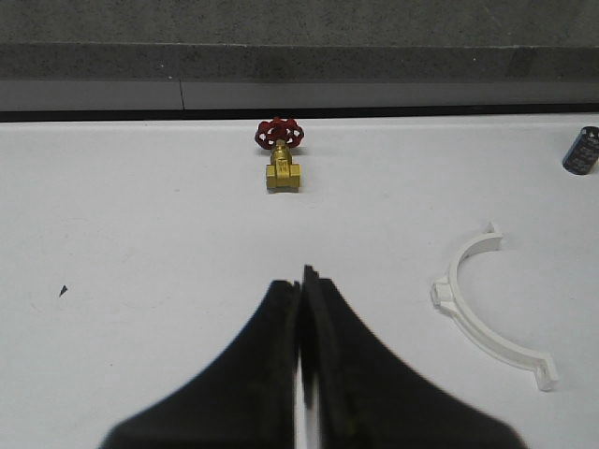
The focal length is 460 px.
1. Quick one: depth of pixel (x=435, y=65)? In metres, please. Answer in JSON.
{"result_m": 0.515}
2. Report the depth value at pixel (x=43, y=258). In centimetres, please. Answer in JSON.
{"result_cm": 40.0}
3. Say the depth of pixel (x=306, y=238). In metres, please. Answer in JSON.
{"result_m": 0.431}
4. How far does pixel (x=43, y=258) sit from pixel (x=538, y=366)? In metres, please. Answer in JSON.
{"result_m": 0.409}
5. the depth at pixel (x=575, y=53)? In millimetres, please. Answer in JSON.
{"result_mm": 523}
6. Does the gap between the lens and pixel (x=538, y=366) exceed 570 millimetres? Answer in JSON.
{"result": false}
